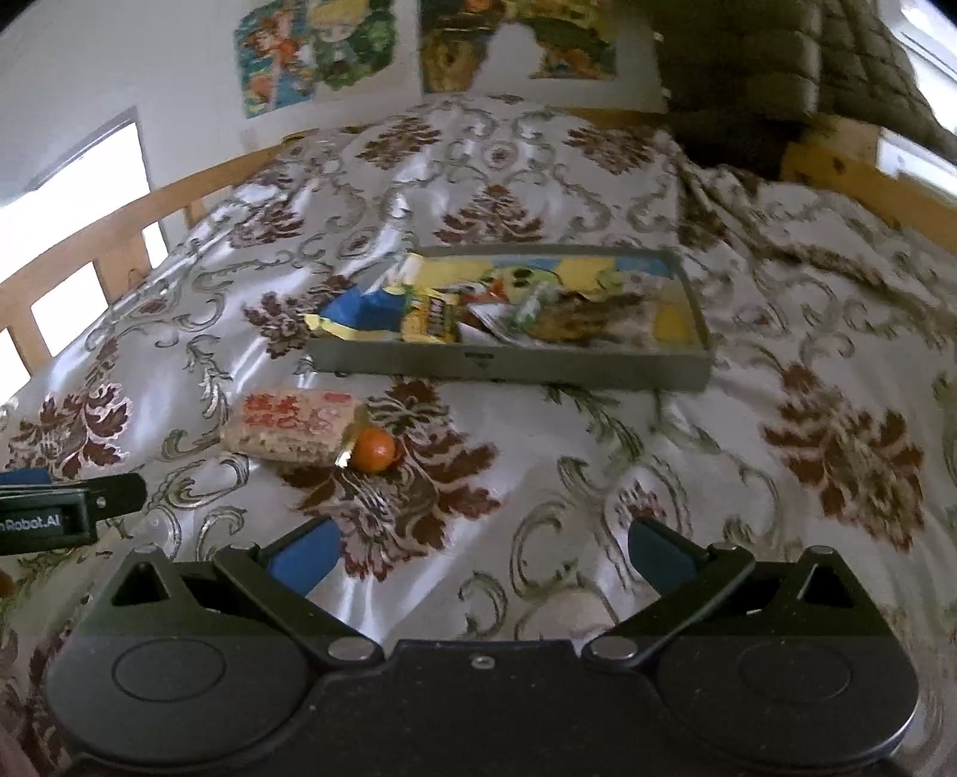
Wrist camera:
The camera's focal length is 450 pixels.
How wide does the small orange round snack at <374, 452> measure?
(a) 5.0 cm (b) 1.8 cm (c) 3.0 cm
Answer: c
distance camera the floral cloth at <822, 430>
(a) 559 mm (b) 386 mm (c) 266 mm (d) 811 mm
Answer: c
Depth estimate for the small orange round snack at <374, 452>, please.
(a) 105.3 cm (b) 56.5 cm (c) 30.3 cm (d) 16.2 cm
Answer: c
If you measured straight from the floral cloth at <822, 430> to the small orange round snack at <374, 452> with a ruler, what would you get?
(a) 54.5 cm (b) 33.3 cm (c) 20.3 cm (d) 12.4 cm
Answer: b
